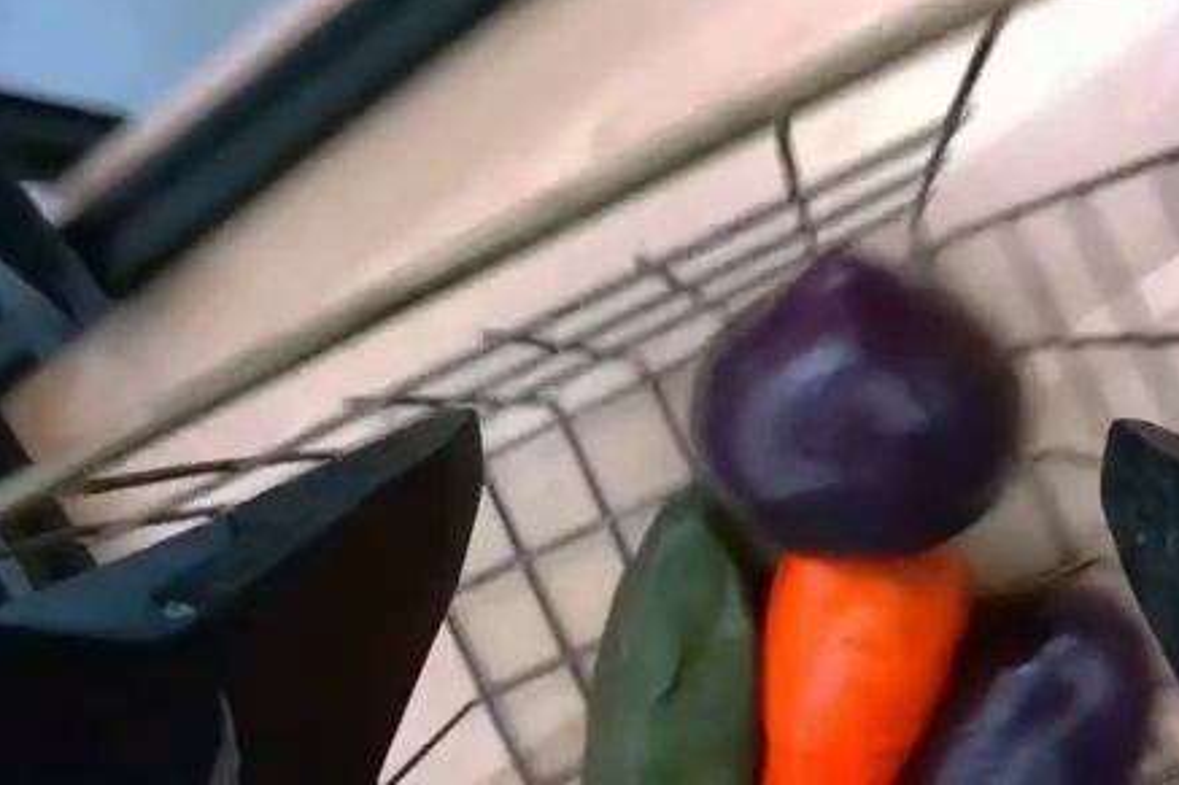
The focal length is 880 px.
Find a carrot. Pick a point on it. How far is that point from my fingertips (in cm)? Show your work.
Where the fingertips would meet: pixel (776, 461), depth ≈ 11.0 cm
Carrot: pixel (845, 656), depth ≈ 17.6 cm
Forward = object depth − fingertip depth = 17.6 − 11.0 = 6.6 cm
Right of the fingertips ≈ 2.0 cm
Down from the fingertips ≈ 5.1 cm
Total distance = √(forward² + right² + down²) = √(6.6² + 2.0² + 5.1²) = 8.6 cm
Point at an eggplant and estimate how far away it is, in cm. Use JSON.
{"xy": [853, 400], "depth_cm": 16.4}
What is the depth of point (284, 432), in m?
0.235
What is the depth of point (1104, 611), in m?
0.185
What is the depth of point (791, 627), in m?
0.182
